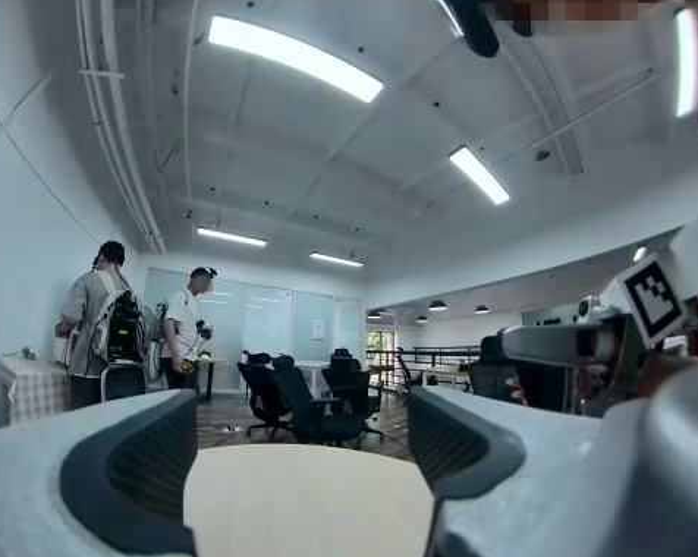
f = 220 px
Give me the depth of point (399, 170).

3.29 metres

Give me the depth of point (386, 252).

5.77 metres

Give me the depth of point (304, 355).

4.81 metres

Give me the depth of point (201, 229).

2.99 metres

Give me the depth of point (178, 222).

3.71 metres

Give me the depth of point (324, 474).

0.54 metres

